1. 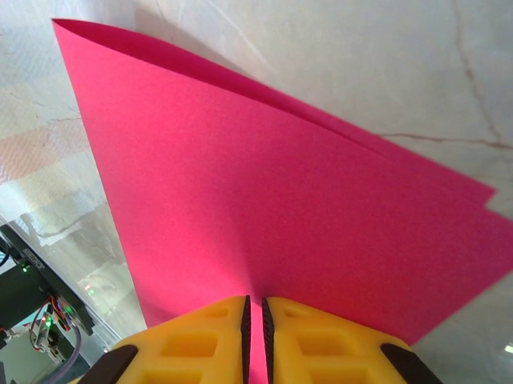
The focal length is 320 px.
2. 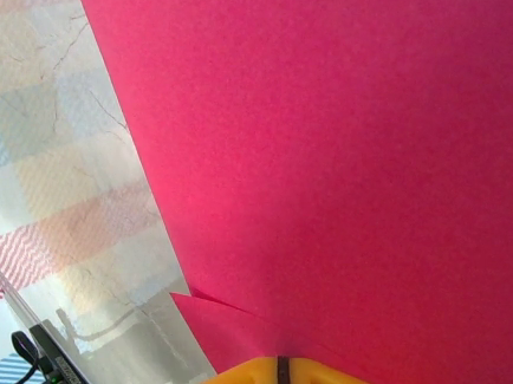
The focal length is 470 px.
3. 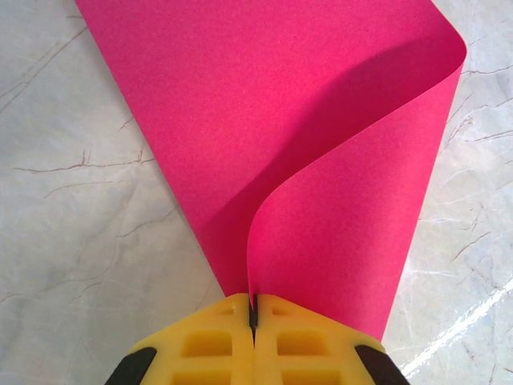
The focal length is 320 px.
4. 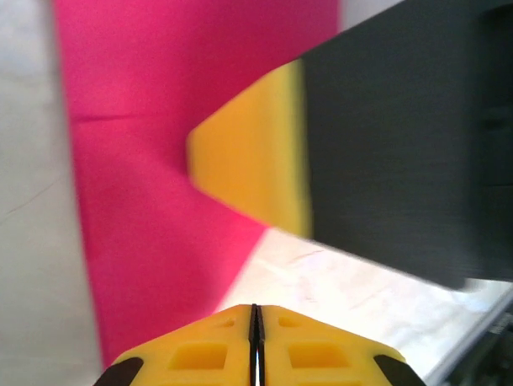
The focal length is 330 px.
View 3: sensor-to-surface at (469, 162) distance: 11.1 cm.
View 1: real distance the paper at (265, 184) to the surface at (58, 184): 15.3 cm.
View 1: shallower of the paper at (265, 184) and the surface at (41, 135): The paper at (265, 184).
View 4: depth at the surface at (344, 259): 15.0 cm.
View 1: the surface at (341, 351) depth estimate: 6.9 cm.
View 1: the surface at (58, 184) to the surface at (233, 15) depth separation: 11.9 cm.
